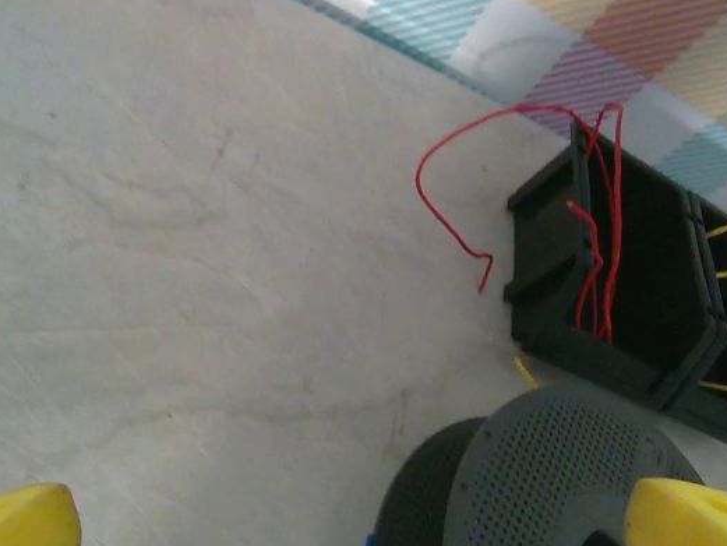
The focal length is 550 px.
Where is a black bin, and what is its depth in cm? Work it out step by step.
Position in the image: (669, 337)
Edge pixels: (514, 218), (725, 333)
Apparent size = sqrt((725 - 514)^2 + (333 - 218)^2) = 240 px
True size: about 16.7 cm
Distance = focal length * true size / apparent size = 550 * 16.7 / 240 = 38.3 cm
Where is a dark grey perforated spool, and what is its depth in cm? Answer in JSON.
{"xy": [547, 472], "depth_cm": 26.1}
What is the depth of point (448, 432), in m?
0.327
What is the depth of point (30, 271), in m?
0.261
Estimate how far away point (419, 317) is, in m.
0.359
